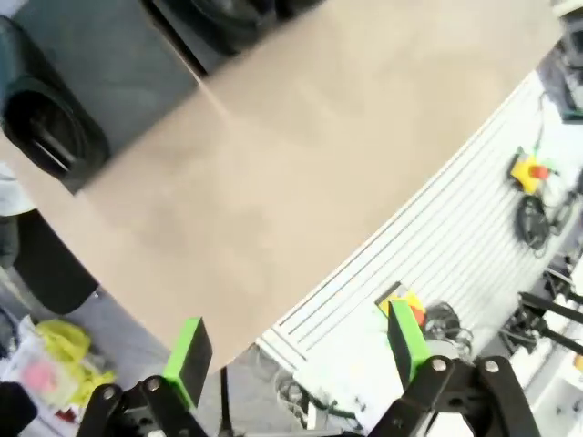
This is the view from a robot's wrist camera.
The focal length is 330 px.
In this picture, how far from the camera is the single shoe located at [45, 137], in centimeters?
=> 29.4 centimeters.
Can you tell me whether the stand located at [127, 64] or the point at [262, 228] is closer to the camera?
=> The stand located at [127, 64].
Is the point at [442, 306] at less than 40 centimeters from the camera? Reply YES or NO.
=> NO.
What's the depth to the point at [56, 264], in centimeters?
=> 85.2 centimeters.
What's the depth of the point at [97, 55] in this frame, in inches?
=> 12.0 inches.
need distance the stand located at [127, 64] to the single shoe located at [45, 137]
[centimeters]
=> 13.0 centimeters.
